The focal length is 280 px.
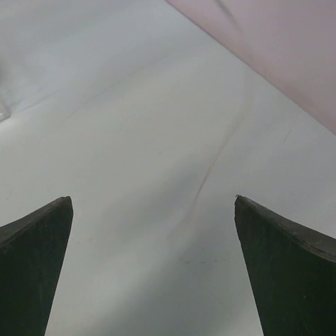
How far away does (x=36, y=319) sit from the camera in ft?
0.334

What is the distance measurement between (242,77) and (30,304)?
48.9 centimetres

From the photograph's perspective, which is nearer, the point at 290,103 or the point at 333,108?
the point at 333,108

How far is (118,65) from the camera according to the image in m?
0.509

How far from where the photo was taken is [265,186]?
15.99 inches

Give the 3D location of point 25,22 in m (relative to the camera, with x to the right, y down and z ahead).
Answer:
(-0.291, -0.298, 0.561)

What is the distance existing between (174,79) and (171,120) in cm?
8.9

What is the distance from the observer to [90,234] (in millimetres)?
367

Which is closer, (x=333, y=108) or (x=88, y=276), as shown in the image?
(x=88, y=276)

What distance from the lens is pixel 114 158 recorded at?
16.55 inches

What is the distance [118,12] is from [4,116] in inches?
12.56

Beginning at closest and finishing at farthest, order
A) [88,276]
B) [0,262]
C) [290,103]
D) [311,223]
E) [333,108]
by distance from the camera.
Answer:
[0,262]
[88,276]
[311,223]
[333,108]
[290,103]

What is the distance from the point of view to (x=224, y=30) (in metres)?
0.518

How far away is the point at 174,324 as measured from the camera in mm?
322

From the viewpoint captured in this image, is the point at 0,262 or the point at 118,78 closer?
the point at 0,262

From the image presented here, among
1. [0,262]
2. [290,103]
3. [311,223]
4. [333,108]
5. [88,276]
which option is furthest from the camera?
[290,103]

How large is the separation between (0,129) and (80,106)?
131 millimetres

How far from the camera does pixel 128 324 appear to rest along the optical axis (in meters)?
0.320

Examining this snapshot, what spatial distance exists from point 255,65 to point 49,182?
0.398m

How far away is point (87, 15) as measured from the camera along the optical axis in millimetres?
573

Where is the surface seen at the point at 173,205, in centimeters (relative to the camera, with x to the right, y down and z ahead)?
(0.7, 5.1, 39.0)

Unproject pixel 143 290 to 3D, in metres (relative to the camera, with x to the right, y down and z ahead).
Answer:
(-0.029, 0.149, 0.337)

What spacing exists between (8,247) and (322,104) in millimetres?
477
